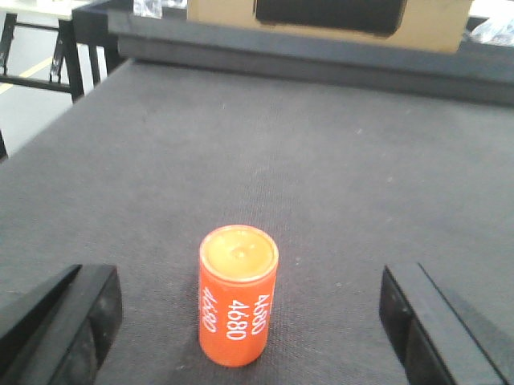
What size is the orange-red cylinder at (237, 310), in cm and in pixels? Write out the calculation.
Real size: about 8.7 cm
Endpoints: (236, 367), (240, 225)
Size in pixels = sqrt((240 - 236)^2 + (367 - 225)^2) = 142 px
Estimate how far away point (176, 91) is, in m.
0.612
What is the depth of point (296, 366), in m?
0.257
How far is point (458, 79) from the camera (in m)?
0.663
